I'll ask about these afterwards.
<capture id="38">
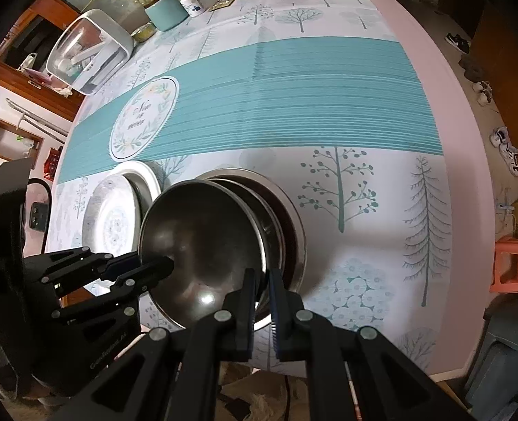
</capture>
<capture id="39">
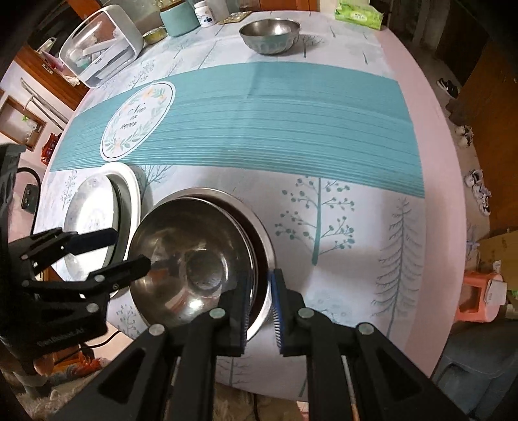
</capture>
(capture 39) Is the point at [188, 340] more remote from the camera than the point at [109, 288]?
Nope.
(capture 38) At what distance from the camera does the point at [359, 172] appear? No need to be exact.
Roughly 199 mm.
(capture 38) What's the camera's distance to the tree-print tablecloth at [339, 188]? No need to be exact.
Roughly 203 mm.
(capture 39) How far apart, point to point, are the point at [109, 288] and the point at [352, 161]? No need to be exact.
Somewhere around 256 mm.
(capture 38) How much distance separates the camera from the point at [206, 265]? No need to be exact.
It's roughly 168 mm from the lens.
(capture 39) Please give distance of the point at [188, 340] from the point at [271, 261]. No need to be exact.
~84 mm
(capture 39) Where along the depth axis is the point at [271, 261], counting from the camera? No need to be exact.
Approximately 134 mm.
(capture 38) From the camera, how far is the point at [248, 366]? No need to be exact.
Looks like 196 mm.
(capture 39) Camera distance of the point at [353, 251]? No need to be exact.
Depth: 182 mm.
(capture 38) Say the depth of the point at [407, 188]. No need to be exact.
It's roughly 179 mm from the lens.
